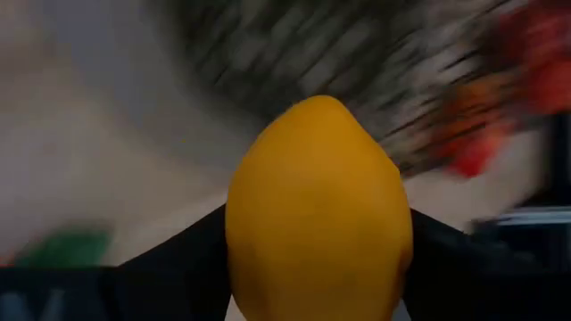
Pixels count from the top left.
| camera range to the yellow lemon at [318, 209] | 71 millimetres |
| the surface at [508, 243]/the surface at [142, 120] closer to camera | The surface at [142, 120] |
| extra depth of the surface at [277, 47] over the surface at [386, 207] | 180 millimetres |
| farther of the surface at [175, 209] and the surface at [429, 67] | The surface at [429, 67] |
